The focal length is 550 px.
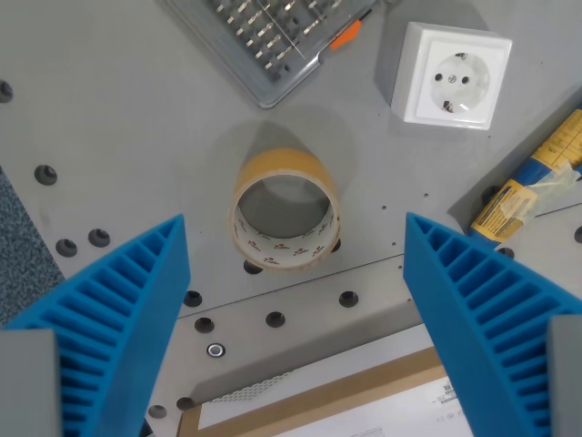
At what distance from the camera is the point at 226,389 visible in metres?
0.546

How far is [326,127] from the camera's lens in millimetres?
433

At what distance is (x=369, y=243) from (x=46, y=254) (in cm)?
129.0

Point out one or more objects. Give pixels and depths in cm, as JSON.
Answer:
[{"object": "white label", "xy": [444, 394], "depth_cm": 47.3}, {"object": "grey metal bench", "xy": [109, 118], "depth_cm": 42.4}, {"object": "square white plastic wall socket", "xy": [452, 74], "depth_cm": 38.5}]

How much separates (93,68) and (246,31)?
4.63 inches

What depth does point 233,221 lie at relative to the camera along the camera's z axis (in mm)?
420

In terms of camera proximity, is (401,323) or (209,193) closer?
(209,193)

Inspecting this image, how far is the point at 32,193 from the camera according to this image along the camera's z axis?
1.479 ft

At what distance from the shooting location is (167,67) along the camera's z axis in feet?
1.339

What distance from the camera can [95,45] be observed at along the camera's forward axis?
39.9cm

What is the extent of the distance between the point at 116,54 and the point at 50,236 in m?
0.169

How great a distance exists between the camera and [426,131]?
437mm

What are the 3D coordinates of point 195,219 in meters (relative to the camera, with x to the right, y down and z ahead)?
(-0.083, -0.004, 0.465)

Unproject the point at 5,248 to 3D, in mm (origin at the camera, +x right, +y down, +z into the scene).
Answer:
(-788, 65, 1516)

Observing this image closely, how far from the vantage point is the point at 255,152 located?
1.443 ft

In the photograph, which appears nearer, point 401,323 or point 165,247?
point 165,247

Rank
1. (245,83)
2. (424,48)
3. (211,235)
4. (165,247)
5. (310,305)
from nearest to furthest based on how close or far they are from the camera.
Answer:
(165,247), (424,48), (245,83), (211,235), (310,305)

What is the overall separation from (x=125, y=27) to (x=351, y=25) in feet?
0.524
